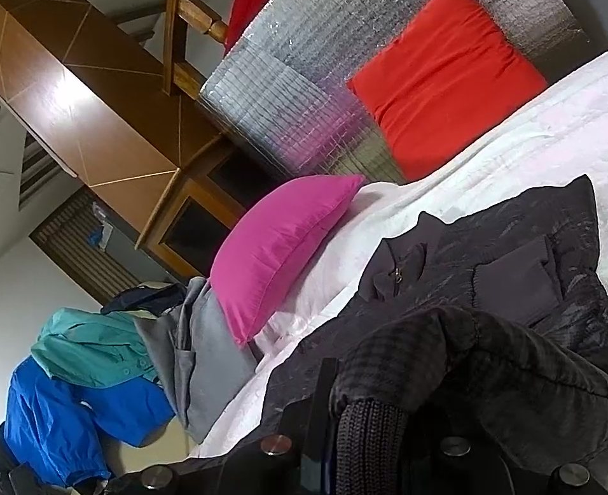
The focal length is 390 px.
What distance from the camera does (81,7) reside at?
4.197 feet

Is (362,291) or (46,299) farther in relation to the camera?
(46,299)

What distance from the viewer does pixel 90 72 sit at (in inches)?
44.77

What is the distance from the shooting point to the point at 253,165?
132.3 cm

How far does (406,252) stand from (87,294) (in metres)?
5.450

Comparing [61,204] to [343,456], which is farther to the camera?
[61,204]

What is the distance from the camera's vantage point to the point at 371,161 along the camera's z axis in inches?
45.14

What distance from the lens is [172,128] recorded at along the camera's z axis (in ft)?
4.013

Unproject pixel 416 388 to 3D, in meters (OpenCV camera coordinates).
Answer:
(0.028, 0.036, 0.092)

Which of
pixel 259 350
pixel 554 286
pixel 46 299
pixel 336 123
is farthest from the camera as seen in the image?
pixel 46 299

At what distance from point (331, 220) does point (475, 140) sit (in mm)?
339

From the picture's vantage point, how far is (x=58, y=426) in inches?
29.41

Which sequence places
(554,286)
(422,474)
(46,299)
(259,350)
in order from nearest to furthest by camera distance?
(422,474)
(554,286)
(259,350)
(46,299)

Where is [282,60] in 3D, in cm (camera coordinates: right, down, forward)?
(-7.5, -52.6, 101.9)

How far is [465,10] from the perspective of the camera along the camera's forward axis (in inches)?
28.21

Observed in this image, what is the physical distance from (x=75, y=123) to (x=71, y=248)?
460.2 centimetres

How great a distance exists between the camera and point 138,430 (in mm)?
834

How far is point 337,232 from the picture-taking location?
0.784m

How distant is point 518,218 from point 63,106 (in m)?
1.477

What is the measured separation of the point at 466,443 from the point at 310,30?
1060 millimetres

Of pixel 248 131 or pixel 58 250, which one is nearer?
pixel 248 131

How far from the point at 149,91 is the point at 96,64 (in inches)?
9.75

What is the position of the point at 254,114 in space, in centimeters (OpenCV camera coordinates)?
(-16.4, -41.7, 118.2)
